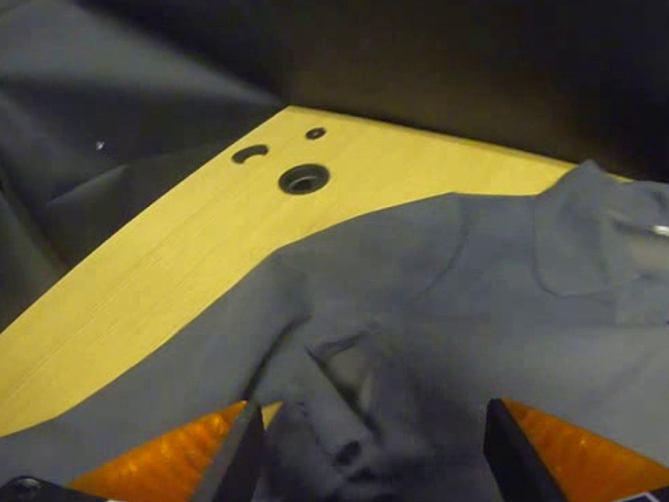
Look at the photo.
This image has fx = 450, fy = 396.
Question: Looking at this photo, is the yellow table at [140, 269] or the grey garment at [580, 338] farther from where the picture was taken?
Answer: yellow table

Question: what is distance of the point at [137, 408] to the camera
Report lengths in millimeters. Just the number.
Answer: 249

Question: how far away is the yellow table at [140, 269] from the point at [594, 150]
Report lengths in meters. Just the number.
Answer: 0.452

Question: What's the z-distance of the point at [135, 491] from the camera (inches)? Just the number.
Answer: 3.4

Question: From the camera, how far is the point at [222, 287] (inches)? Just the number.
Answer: 14.0

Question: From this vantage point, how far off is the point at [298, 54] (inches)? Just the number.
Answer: 17.4

